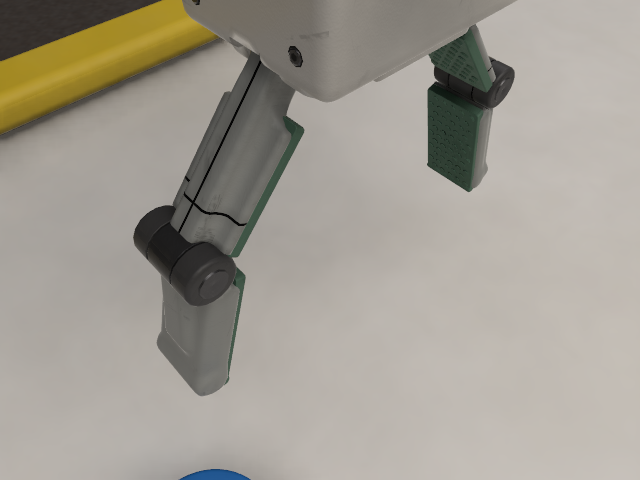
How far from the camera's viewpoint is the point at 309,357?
284mm

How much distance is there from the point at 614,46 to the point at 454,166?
372 mm

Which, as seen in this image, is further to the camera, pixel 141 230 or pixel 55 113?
pixel 55 113

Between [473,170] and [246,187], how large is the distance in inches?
4.98

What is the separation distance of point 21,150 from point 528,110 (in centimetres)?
38.9

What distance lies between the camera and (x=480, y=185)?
1.219 feet

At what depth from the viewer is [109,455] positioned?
24.9 centimetres

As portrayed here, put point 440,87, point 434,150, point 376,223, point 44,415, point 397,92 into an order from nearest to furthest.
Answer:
point 440,87 < point 434,150 < point 44,415 < point 376,223 < point 397,92

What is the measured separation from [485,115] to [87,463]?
0.757 feet

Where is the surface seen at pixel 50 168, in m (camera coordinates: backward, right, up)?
(-0.375, -0.190, 0.050)

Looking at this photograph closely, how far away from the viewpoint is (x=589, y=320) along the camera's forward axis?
302mm

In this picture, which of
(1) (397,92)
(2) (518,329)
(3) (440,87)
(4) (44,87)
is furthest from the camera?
(1) (397,92)

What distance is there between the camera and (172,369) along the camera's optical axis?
0.911 feet

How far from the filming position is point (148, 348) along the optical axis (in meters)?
0.285

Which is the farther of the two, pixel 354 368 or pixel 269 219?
pixel 269 219

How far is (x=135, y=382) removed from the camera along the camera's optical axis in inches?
10.74

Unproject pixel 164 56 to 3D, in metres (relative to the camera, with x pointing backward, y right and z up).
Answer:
(-0.454, -0.132, 0.156)

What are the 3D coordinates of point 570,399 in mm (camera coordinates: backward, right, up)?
(-271, 127, -81)

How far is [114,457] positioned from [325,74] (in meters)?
0.221

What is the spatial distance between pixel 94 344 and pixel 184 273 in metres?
0.185

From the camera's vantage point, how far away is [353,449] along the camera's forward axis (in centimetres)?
25.3

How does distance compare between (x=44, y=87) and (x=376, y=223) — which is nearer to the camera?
(x=376, y=223)

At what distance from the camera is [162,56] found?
0.453 metres
